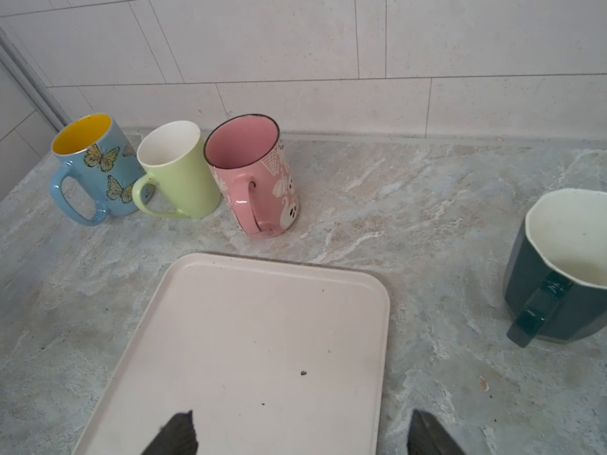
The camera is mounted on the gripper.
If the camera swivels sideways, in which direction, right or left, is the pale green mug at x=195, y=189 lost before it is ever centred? Right
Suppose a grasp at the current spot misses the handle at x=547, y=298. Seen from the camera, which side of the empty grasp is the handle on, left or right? Right
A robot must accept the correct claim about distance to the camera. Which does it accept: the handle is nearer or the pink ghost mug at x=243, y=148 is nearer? The handle is nearer
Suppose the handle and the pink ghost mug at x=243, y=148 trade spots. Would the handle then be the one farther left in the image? Yes
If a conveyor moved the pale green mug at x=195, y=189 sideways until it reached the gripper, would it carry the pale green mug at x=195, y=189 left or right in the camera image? Right
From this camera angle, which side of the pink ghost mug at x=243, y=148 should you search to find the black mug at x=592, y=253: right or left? Right
